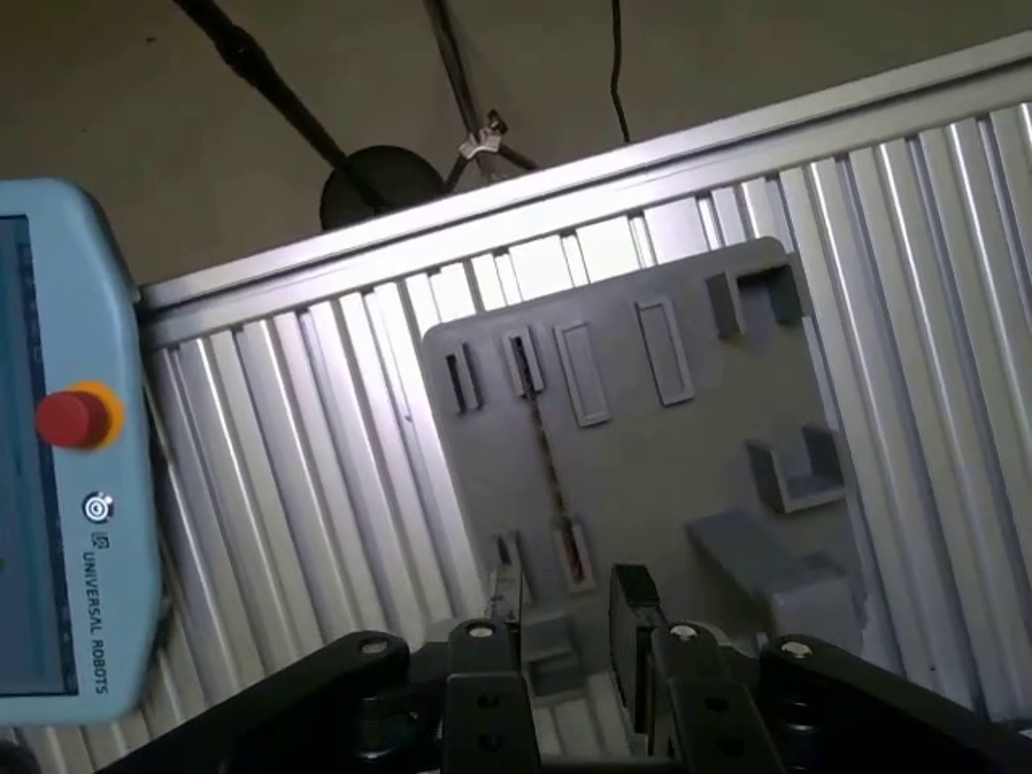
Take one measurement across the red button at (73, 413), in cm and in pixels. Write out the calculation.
Real size ≈ 2.8 cm
Edge pixels: (73, 391), (73, 447)
Apparent size = 447 − 391 = 56 px
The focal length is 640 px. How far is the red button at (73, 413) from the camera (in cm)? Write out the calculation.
Distance = focal length × real size / apparent size = 640 × 2.8 / 56 = 32.0 cm
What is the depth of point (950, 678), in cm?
36.5
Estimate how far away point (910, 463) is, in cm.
36.1
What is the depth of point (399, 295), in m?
0.364
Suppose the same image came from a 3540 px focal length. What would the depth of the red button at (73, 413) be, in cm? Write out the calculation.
Distance = focal length × real size / apparent size = 3540 × 2.8 / 56 = 177.0 cm
